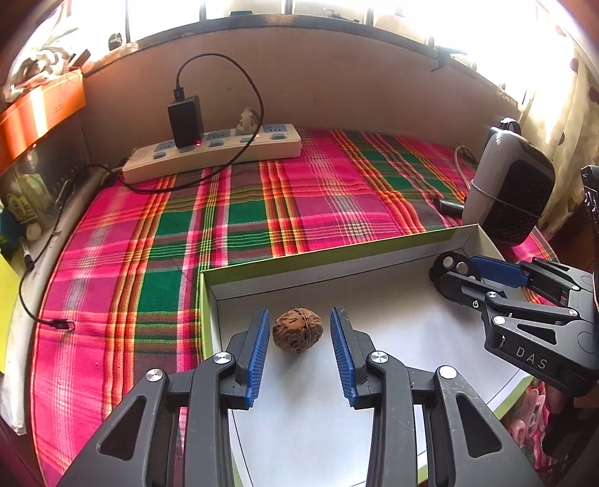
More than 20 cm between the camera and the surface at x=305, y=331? No.
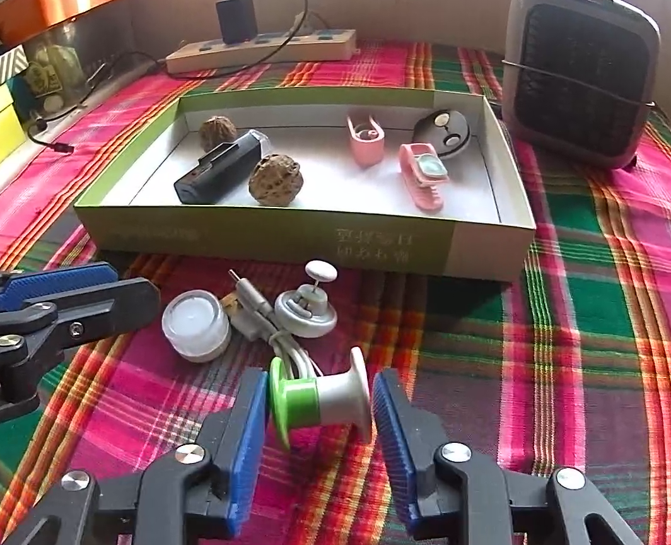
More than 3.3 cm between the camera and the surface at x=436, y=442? Yes.
